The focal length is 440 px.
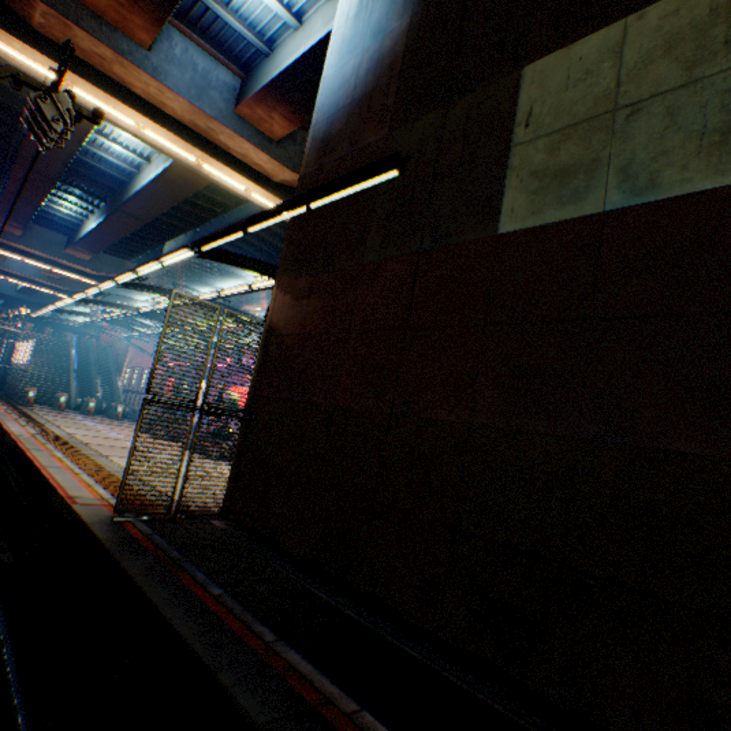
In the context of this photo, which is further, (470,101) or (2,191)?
(2,191)

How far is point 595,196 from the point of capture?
6.13 metres

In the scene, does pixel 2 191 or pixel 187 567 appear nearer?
pixel 187 567

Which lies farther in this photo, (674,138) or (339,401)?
(339,401)

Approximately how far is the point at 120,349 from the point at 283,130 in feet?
121

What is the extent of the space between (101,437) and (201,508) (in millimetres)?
13931

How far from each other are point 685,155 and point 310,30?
1275 cm

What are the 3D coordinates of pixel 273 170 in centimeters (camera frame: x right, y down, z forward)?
(-406, -852, 1881)

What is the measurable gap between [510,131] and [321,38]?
906 cm

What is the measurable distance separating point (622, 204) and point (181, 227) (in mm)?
34188

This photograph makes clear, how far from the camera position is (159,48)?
14635 mm

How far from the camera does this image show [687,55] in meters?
5.77

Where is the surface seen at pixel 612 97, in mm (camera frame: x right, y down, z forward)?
(3400, -3723, 6307)

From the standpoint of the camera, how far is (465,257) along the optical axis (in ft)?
24.1

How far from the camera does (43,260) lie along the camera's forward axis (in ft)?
128

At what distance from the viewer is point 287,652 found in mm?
4907

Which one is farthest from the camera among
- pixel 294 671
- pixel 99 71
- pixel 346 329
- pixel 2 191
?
pixel 2 191

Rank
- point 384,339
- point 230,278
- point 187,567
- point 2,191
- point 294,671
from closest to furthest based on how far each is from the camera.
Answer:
1. point 294,671
2. point 187,567
3. point 384,339
4. point 2,191
5. point 230,278

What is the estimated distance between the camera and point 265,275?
1278 cm

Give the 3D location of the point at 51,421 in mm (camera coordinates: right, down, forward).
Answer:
(-17597, 3103, 23293)

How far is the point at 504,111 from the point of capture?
754cm

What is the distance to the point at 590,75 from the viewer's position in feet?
21.7

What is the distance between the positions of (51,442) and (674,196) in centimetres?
1966
